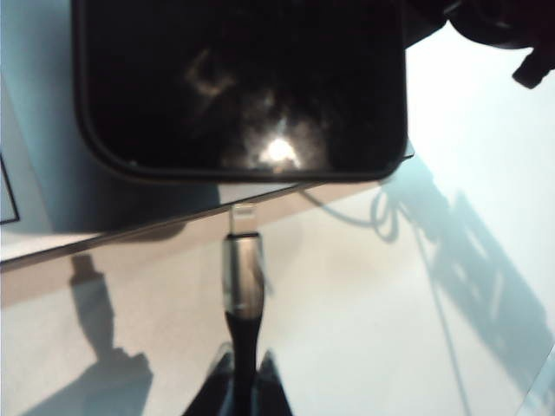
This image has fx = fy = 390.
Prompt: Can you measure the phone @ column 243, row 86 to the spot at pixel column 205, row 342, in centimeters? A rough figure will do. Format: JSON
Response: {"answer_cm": 11}

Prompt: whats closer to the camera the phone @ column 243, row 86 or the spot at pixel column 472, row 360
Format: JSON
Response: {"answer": "phone @ column 243, row 86"}

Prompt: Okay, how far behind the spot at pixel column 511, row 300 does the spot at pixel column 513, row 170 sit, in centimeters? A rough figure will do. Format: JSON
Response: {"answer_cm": 10}

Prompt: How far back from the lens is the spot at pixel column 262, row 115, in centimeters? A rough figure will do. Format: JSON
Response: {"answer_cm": 9}

